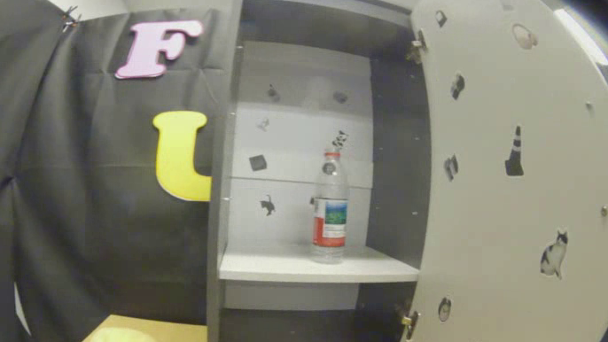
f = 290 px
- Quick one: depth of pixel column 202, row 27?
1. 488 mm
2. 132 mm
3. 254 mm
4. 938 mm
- 4
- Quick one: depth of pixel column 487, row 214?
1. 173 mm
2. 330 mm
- 2
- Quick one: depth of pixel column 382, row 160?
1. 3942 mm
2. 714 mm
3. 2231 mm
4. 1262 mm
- 2
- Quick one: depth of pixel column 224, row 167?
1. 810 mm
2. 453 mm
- 2
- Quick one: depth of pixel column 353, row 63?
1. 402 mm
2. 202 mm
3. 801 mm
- 3
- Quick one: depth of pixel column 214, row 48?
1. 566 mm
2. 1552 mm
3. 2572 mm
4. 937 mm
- 4
